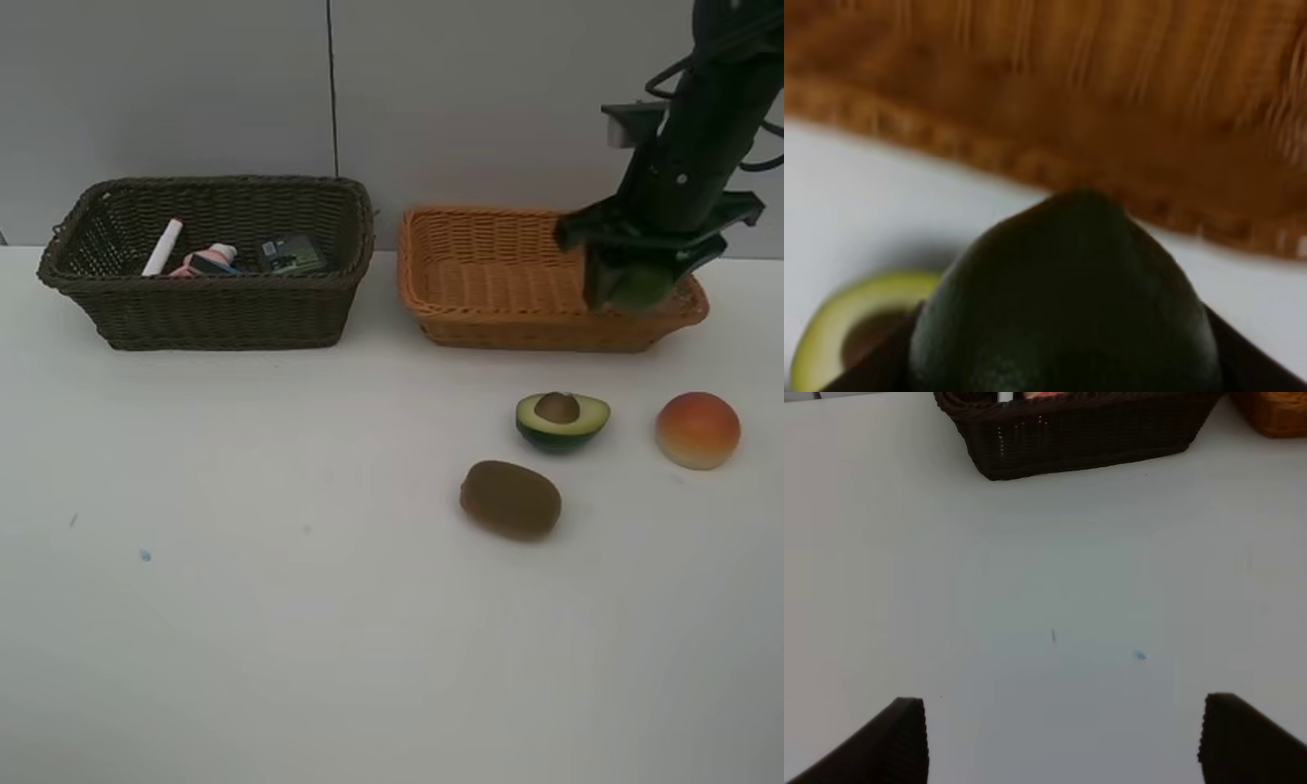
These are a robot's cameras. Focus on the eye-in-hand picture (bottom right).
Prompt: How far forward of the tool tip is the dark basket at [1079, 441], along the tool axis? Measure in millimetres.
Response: 421 millimetres

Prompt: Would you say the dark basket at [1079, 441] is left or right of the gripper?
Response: right

